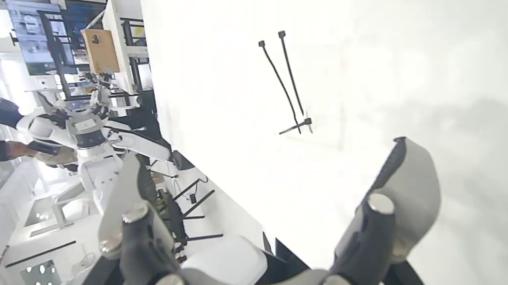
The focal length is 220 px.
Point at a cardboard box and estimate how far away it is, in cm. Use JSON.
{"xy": [98, 41], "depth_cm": 154.0}
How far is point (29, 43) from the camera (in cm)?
344.3
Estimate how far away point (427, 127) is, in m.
0.14
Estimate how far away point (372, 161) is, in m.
0.18
